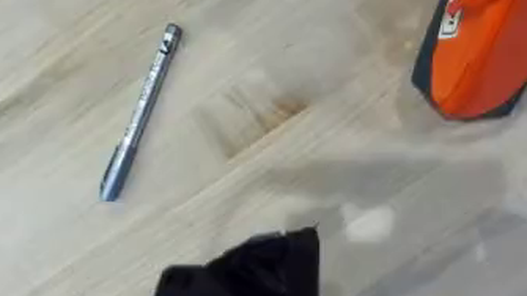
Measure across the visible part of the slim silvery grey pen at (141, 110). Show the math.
Physical span: about 14.3 cm
Endpoints: (106, 200), (176, 24)
Span in the image = sqrt((176 - 106)^2 + (200 - 24)^2) = 189 px
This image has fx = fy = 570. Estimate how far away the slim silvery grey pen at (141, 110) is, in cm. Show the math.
Depth = focal length * physical span / span in the image = 570 * 14.3 / 189 = 43.1 cm
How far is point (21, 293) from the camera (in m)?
0.443
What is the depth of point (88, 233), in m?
0.441
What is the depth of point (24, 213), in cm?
44.4
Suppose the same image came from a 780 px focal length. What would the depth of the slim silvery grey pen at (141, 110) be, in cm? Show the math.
Depth = focal length * physical span / span in the image = 780 * 14.3 / 189 = 59.0 cm
